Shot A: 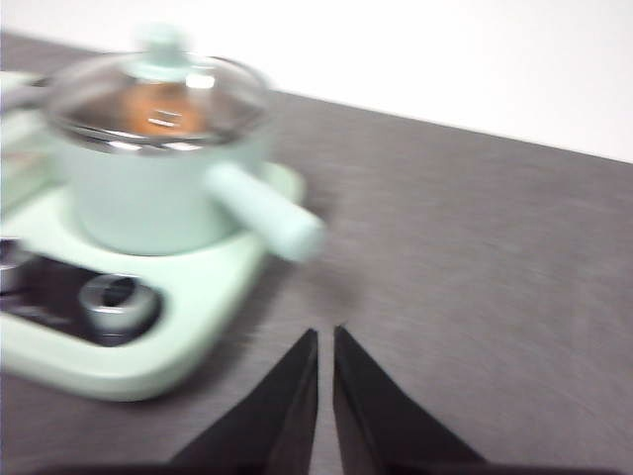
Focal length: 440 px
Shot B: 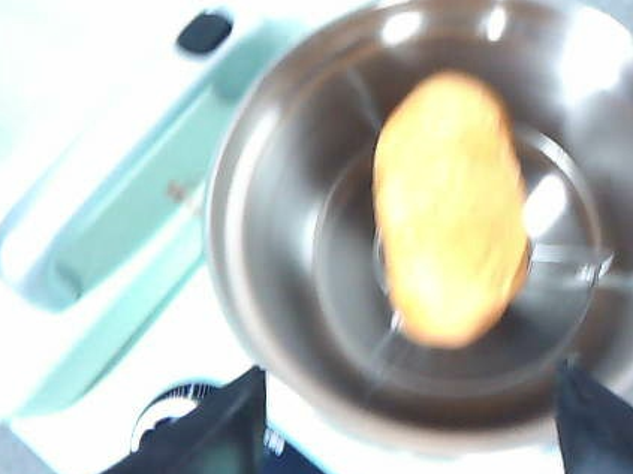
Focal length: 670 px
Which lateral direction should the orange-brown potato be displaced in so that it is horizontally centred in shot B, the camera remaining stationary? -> left
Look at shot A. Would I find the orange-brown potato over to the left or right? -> left
